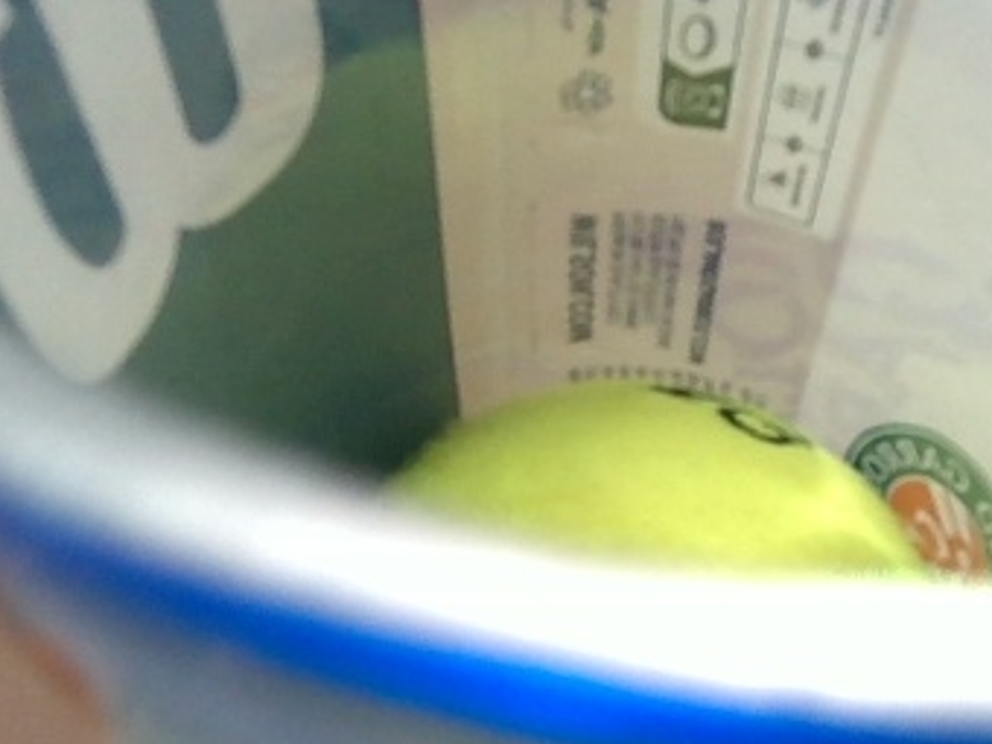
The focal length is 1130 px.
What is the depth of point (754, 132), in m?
0.16
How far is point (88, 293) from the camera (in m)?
0.14
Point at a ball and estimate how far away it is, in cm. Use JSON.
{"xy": [657, 477], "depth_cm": 16.6}
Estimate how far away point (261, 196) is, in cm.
15.2
